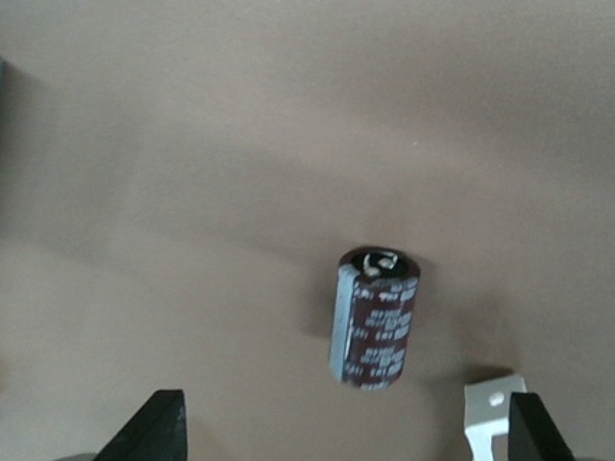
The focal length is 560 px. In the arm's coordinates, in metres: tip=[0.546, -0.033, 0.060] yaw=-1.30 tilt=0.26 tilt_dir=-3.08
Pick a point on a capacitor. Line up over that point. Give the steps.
Capacitor: pixel (379, 278)
Spot straight below the gripper: (359, 344)
Gap right in the image ~ 0.007 m
Gap up in the image ~ 0.025 m
Image right, in the arm's axes = (cos(yaw), sin(yaw)) = (cos(-1.30), sin(-1.30)) = (0.267, -0.964)
Image up, in the arm's axes = (-sin(yaw), cos(yaw)) = (0.964, 0.267)
Move = gap right * image right + gap up * image up = 0.007 * (0.267, -0.964) + 0.025 * (0.964, 0.267) = (0.026, 0.000) m
Goal = tip + move = (0.546, -0.033) + (0.026, 0.000) = (0.572, -0.033) m
Distance to move = sqrt(0.026**2 + 0.000**2) = 0.026 m
Lined up to begin with (within 0.02 m)? 0.026 >= 0.02, so no
